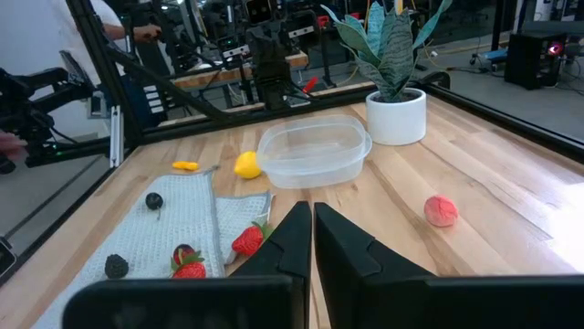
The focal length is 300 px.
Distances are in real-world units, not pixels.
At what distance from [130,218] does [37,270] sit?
114 millimetres

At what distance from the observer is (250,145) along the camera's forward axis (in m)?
0.607

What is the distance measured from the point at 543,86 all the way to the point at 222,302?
376.8 centimetres

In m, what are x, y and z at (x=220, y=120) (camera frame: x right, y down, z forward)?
(-0.174, -0.107, 0.736)

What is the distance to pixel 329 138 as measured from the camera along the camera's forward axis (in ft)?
1.735

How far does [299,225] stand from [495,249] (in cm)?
27.1

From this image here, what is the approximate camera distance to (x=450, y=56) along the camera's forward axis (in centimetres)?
446.5

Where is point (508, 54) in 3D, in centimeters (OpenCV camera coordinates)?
(222.5, -111.3, 299.9)

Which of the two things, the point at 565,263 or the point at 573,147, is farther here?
the point at 573,147

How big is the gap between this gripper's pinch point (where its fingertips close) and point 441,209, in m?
0.242

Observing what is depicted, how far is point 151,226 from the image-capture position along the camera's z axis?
0.394 metres

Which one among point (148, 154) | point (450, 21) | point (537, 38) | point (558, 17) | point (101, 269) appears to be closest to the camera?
point (101, 269)

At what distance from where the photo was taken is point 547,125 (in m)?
2.154

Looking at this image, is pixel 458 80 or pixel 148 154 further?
pixel 458 80

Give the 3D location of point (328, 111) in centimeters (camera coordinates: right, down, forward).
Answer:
(9.2, -12.7, 71.9)

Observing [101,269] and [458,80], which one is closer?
[101,269]

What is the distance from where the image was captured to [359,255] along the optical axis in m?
0.068

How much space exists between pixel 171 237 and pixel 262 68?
0.447 meters

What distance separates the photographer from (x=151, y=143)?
29.15 inches

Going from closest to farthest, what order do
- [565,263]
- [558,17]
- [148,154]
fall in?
[565,263]
[148,154]
[558,17]

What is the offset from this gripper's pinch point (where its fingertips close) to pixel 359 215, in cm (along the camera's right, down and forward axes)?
(7.0, 4.2, 24.1)

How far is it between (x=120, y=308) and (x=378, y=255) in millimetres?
52

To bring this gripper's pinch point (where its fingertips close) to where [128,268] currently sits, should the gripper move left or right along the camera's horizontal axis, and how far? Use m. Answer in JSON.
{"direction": "left", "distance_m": 0.190}

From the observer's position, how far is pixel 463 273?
0.254 meters

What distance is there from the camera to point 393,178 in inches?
16.00

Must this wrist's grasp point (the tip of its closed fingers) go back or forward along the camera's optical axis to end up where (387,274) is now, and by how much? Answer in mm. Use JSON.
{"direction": "back", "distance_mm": 50}

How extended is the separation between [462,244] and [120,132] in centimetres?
69.5
